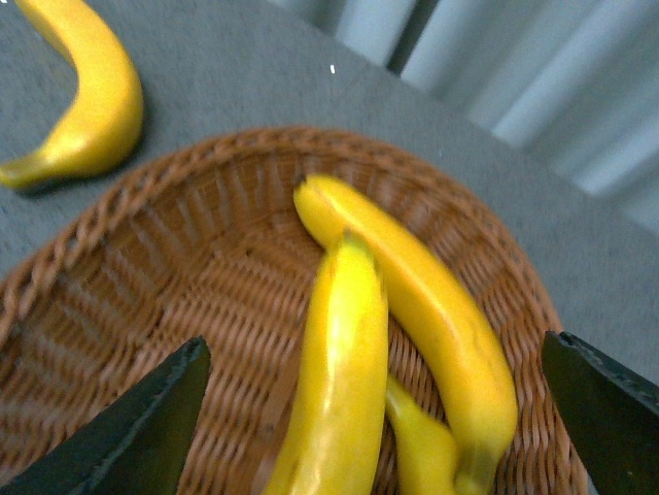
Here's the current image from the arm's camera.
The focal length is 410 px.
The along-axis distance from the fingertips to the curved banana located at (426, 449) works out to 0.049 metres.
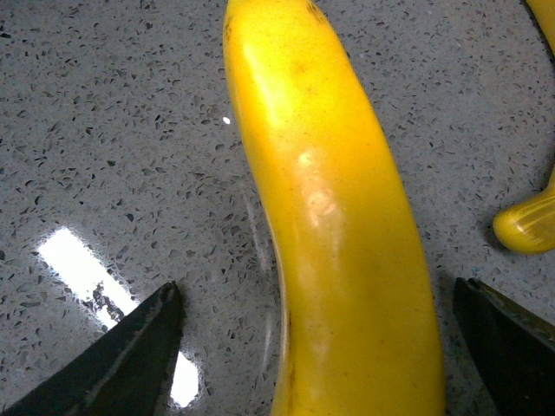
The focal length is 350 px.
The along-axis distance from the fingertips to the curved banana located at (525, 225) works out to 0.017 metres.
